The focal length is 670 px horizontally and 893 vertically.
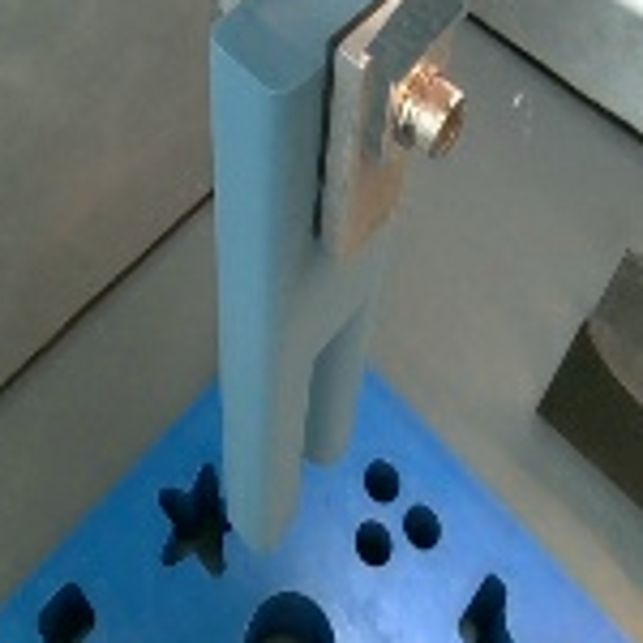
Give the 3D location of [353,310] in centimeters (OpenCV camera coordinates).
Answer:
(0.9, -0.2, 19.2)

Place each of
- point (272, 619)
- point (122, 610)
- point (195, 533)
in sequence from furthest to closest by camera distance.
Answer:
point (195, 533) → point (272, 619) → point (122, 610)

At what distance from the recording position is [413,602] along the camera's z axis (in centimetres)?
33.0

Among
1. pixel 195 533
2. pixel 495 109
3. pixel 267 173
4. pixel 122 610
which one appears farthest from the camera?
pixel 495 109

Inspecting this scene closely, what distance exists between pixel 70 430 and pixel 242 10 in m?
0.326

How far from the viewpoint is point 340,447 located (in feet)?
0.824

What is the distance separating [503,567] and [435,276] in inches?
7.33

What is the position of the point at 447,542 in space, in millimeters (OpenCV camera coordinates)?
(63, 84, 346)

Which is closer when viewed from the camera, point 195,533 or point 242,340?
point 242,340

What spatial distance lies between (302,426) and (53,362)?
278mm

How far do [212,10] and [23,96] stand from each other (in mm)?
149

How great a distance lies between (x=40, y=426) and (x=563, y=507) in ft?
1.052

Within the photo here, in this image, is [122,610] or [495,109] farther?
[495,109]

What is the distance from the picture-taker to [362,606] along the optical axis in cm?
32.6

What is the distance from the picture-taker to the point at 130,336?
0.438 metres

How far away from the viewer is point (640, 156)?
567mm

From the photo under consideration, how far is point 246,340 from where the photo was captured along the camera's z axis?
6.51 inches

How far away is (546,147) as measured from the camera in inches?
22.08

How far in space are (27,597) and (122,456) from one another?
10.0 cm

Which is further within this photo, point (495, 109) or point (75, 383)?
point (495, 109)

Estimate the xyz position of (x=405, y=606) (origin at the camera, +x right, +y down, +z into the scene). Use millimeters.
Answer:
(40, 103, 329)

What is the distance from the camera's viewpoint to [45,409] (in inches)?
16.04

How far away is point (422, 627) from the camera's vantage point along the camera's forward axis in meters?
0.325
